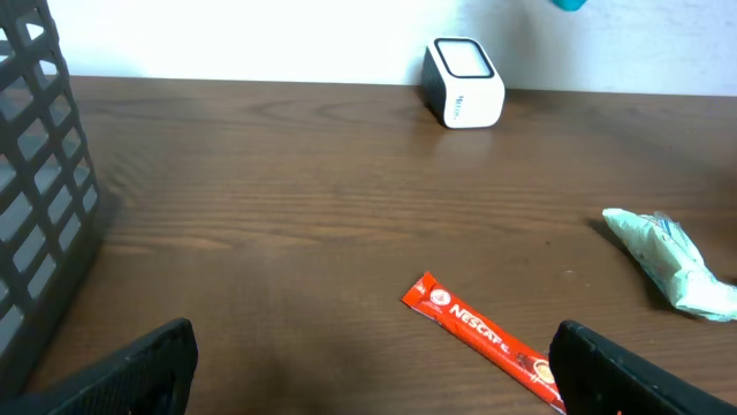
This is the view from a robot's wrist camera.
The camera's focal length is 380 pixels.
Input: Could you tell me whether the white barcode scanner would fit into a gap 0.3 m wide?
Output: Yes
Input: The long red snack wrapper and the white barcode scanner: which of them is farther from the lens?
Output: The white barcode scanner
